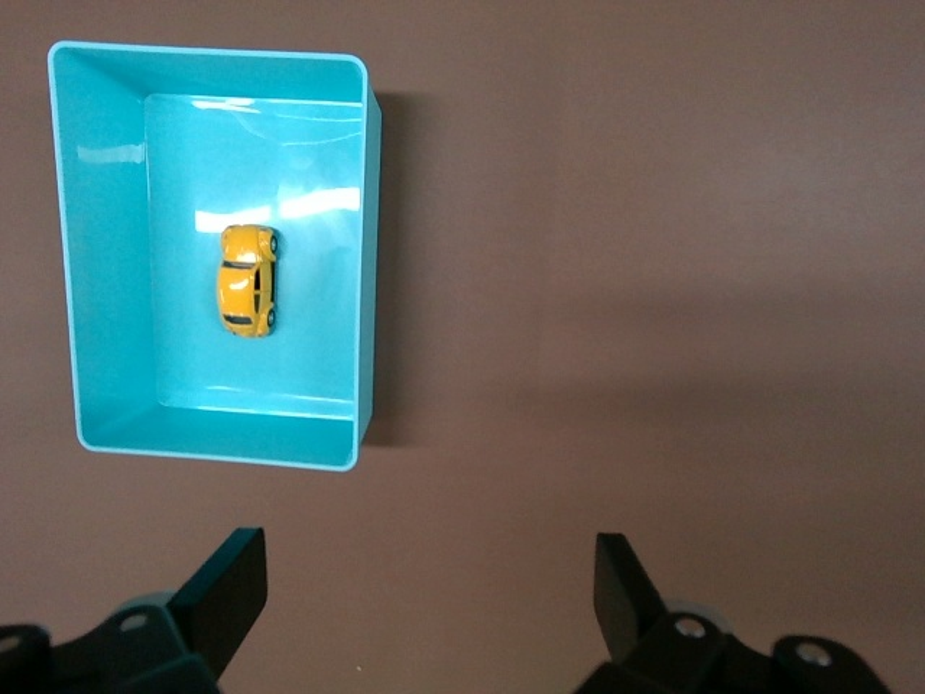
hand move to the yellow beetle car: 19 centimetres left, 9 centimetres up, 35 centimetres forward
